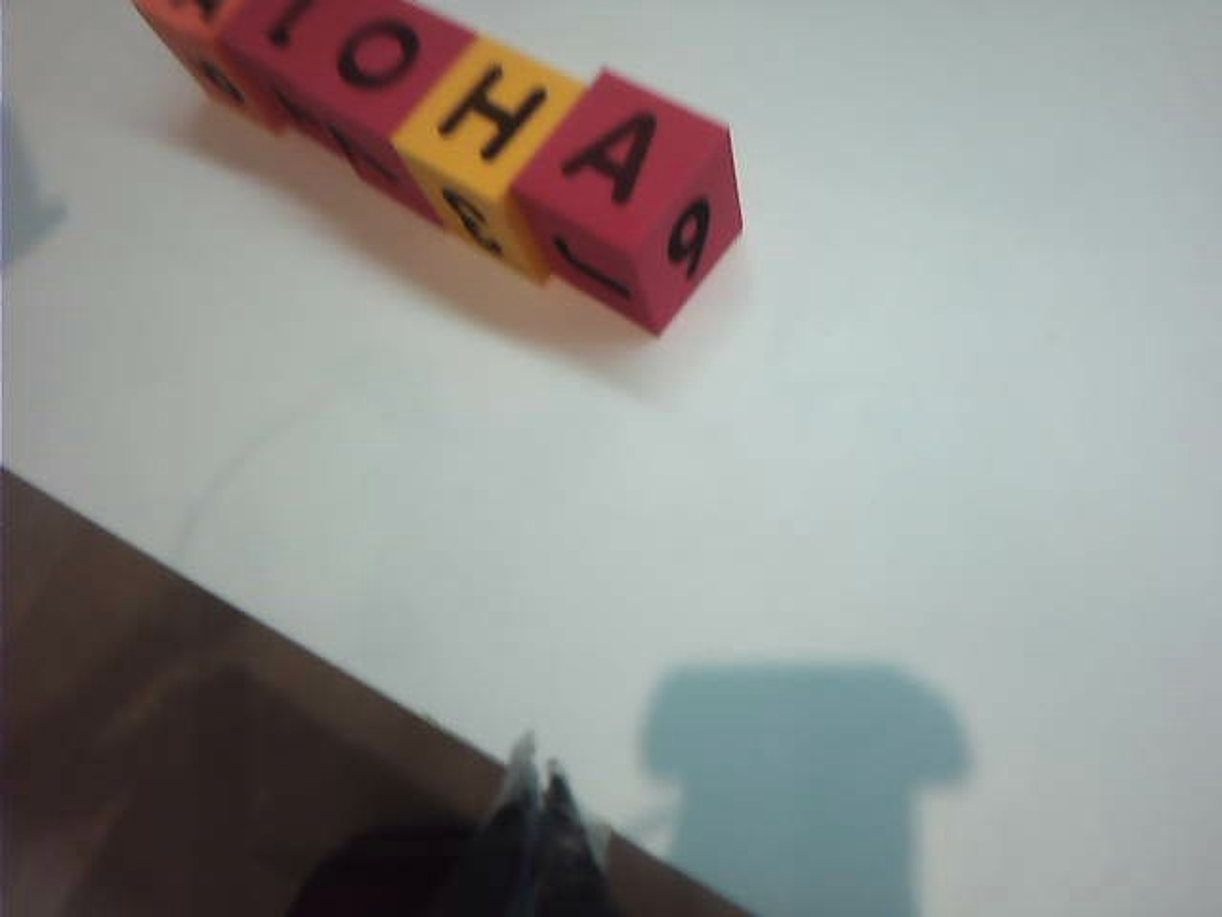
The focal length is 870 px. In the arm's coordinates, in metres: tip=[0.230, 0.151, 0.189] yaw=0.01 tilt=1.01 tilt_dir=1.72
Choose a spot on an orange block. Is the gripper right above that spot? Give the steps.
Orange block: at (188, 27)
Spot straight below the gripper: (720, 841)
Gap right in the picture ≈ -0.190 m
Gap up in the picture ≈ 0.280 m
Picture right, in the arm's axes = (cos(yaw), sin(yaw)) = (cos(0.01), sin(0.01)) = (1.000, 0.010)
Picture up, in the arm's axes = (-sin(yaw), cos(yaw)) = (-0.010, 1.000)
Move = gap right * picture right + gap up * picture up = -0.190 * (1.000, 0.010) + 0.280 * (-0.010, 1.000) = (-0.193, 0.278) m
New position = tip + move = (0.230, 0.151) + (-0.193, 0.278) = (0.037, 0.429) m
Length of the move = sqrt((-0.193)^2 + 0.278^2) = 0.338 m
Lined up (within 0.02 m)? 0.338 >= 0.02, so no
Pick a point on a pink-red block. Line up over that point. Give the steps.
Pink-red block: at (350, 65)
Spot straight below the gripper: (720, 841)
Gap right in the picture ≈ -0.117 m
Gap up in the picture ≈ 0.246 m
Picture right, in the arm's axes = (cos(yaw), sin(yaw)) = (cos(0.01), sin(0.01)) = (1.000, 0.010)
Picture up, in the arm's axes = (-sin(yaw), cos(yaw)) = (-0.010, 1.000)
Move = gap right * picture right + gap up * picture up = -0.117 * (1.000, 0.010) + 0.246 * (-0.010, 1.000) = (-0.119, 0.245) m
New position = tip + move = (0.230, 0.151) + (-0.119, 0.245) = (0.111, 0.396) m
Length of the move = sqrt((-0.119)^2 + 0.245^2) = 0.272 m
Lined up before moving (within 0.02 m)? 0.272 >= 0.02, so no
